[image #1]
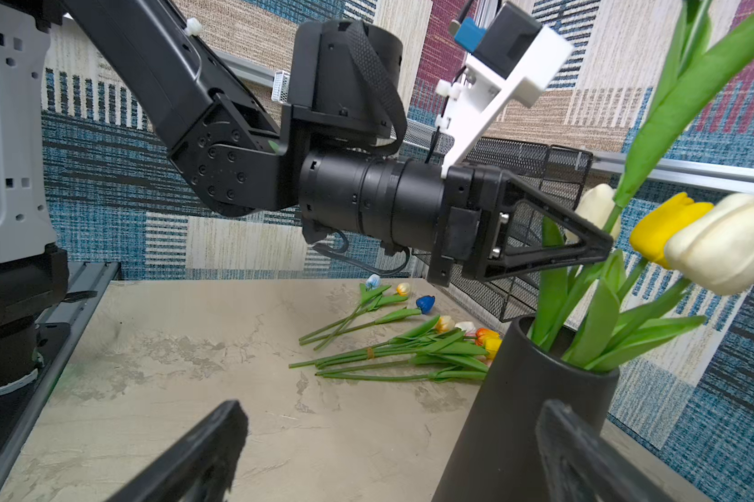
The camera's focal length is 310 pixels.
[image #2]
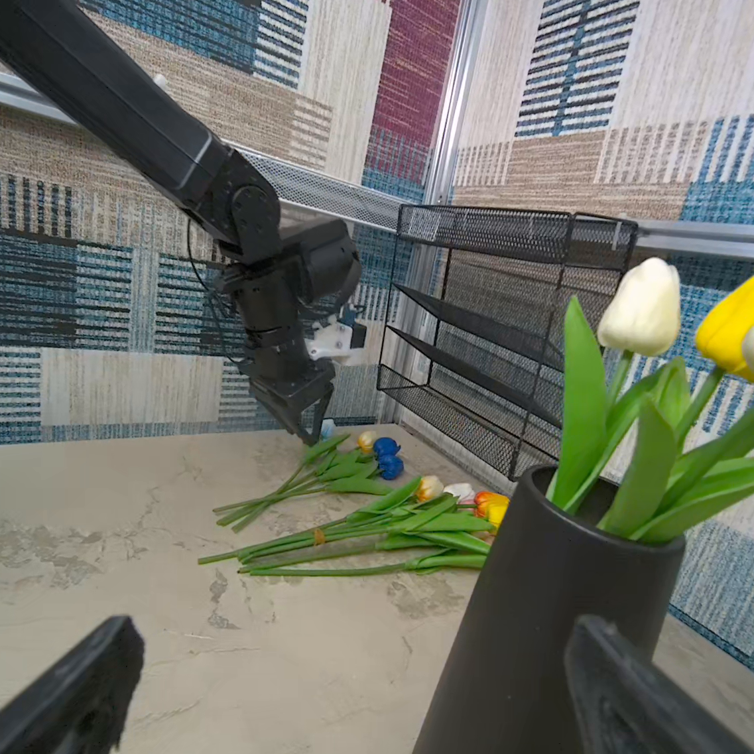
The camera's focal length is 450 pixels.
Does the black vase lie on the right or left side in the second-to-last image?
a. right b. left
a
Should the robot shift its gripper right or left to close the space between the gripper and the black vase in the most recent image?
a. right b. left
a
